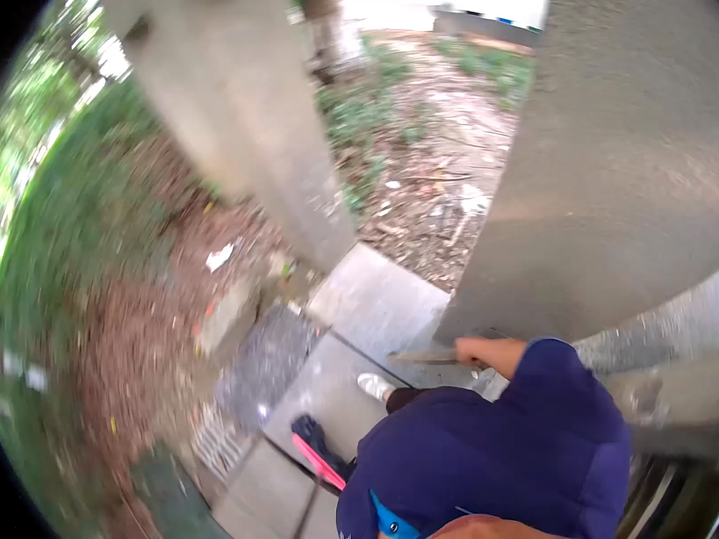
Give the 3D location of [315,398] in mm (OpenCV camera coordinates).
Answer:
(-239, 659, 1307)

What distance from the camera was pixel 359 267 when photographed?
61.86 inches

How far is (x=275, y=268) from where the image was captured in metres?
1.688

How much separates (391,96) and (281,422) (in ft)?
9.084

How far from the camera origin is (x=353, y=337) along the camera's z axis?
1420mm

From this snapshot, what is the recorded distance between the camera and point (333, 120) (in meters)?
2.003

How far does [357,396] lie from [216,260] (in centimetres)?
130.0

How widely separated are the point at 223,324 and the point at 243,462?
813 mm

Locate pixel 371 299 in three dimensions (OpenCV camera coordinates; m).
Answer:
(0.067, 0.162, 1.493)

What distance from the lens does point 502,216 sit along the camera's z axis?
13.81 inches

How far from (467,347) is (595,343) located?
4.658 ft

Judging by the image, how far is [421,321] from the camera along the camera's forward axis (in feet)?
4.615

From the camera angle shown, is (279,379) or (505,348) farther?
(279,379)

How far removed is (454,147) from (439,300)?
1.491 metres

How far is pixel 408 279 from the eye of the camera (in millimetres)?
1502

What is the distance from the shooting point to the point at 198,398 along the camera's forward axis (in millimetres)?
1395

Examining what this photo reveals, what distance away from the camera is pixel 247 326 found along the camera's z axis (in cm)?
152.7

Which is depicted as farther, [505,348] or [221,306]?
[221,306]

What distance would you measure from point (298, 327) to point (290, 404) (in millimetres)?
434

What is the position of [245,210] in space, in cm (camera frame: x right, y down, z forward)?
(-82.5, -41.6, 183.8)
